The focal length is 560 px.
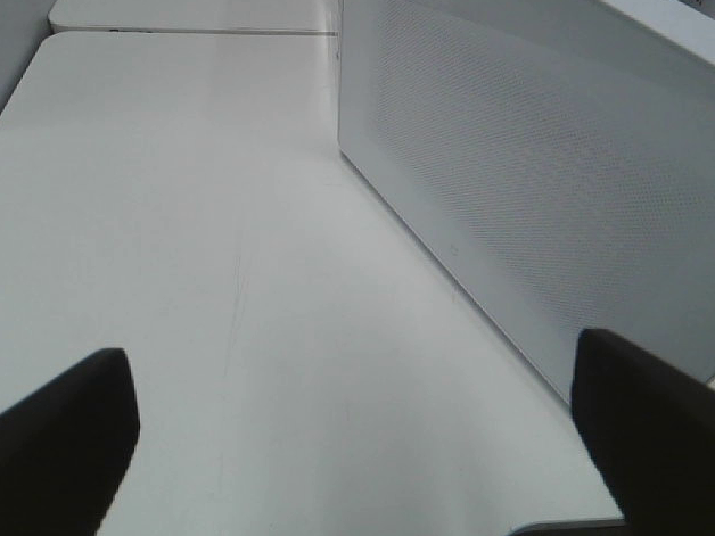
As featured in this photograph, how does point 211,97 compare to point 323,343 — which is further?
point 211,97

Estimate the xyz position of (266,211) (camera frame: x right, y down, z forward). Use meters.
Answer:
(-0.082, -0.052, 0.506)

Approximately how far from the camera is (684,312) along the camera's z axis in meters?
0.281

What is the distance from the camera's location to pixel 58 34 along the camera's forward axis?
673 mm

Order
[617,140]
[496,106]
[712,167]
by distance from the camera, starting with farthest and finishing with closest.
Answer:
[496,106], [617,140], [712,167]

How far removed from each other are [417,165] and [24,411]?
0.375 metres

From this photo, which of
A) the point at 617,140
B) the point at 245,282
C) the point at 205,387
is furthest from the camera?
the point at 245,282

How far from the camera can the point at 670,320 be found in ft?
0.953

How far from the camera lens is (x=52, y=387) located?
0.100m

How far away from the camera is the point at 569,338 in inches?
14.38

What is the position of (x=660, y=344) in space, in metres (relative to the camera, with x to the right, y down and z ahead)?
(0.160, 0.040, 0.301)

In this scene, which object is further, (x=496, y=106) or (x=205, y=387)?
(x=205, y=387)

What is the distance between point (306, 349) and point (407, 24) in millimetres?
242

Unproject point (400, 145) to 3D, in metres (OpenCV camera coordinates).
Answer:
(0.034, -0.099, 0.449)

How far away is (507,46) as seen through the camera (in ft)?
1.013

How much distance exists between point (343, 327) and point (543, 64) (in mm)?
234

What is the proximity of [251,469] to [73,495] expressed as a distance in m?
0.282

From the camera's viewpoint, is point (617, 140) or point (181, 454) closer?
point (617, 140)

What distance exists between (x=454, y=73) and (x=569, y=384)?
22.2 centimetres

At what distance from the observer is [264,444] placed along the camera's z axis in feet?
1.233

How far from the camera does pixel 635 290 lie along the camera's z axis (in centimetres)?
30.2

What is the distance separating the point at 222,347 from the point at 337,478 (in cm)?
12.7

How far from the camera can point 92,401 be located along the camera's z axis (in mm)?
104
